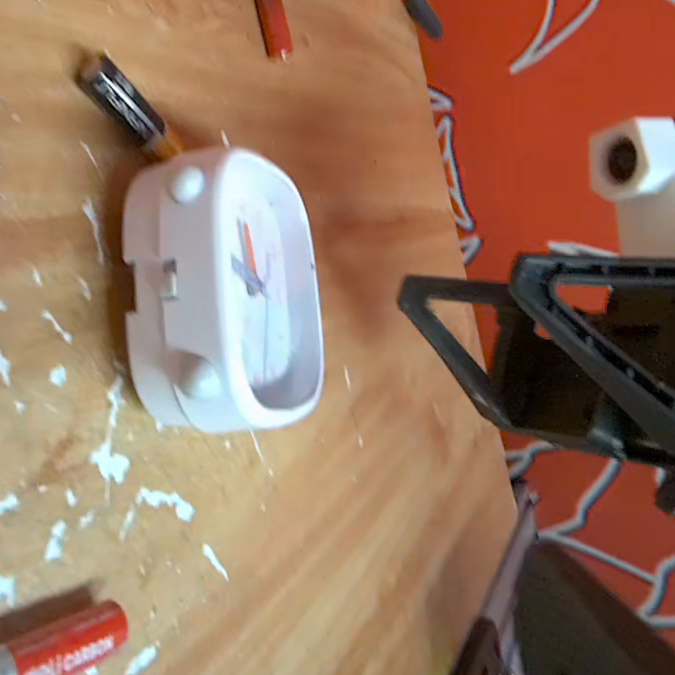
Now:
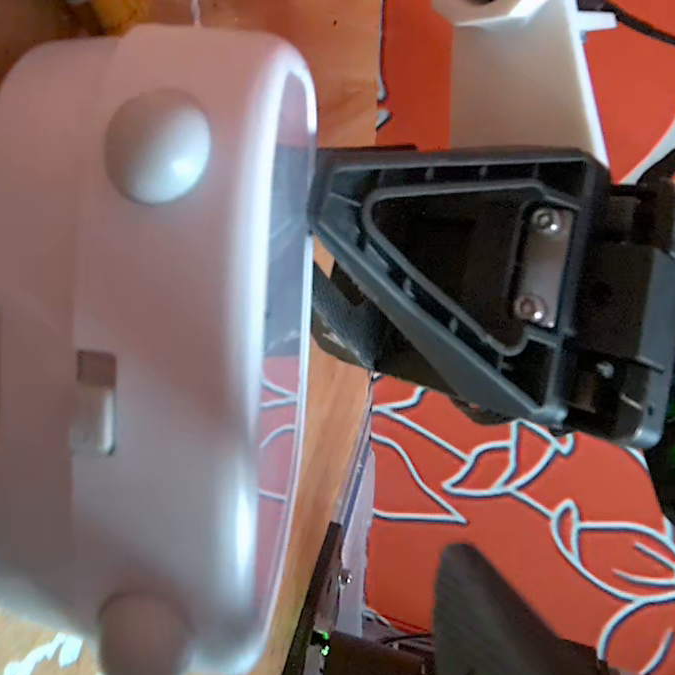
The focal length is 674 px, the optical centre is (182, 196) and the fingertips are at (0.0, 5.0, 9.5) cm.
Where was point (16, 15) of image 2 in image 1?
[120, 159]
